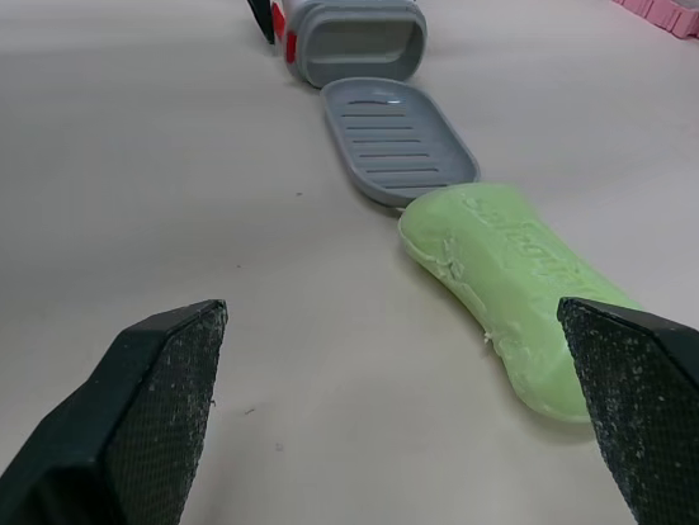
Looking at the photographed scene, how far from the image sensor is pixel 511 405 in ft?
0.447

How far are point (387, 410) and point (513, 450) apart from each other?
0.111 ft

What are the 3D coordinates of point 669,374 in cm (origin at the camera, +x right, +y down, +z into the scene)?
(4.5, 1.6, 6.8)

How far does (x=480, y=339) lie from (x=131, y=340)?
0.108 m

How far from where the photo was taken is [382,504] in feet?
0.367

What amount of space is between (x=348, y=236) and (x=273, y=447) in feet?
0.269

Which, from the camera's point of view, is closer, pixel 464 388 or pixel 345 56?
pixel 464 388

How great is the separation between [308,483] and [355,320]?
5.2 centimetres

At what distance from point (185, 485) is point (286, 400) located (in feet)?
0.160

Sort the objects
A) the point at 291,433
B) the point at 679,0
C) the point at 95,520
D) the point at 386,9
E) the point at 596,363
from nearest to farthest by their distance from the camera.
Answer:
1. the point at 95,520
2. the point at 596,363
3. the point at 291,433
4. the point at 386,9
5. the point at 679,0

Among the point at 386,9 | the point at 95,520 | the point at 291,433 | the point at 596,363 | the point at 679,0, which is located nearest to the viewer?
the point at 95,520

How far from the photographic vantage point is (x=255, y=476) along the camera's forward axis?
0.112 m

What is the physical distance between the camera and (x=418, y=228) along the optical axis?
16.1 cm

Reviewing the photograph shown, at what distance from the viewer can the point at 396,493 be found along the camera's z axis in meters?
0.114

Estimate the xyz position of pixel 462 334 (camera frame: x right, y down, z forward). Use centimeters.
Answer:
(3.5, 2.2, 15.3)

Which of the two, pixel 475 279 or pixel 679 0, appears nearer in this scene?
pixel 475 279

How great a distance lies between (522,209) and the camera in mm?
162

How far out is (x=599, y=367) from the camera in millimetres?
88

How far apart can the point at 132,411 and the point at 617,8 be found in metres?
0.523

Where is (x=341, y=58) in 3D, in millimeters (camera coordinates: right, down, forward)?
(-4, -100, 247)

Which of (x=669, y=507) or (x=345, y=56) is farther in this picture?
(x=345, y=56)

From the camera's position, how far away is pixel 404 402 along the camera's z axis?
0.436 ft

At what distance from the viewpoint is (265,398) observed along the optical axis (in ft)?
0.417
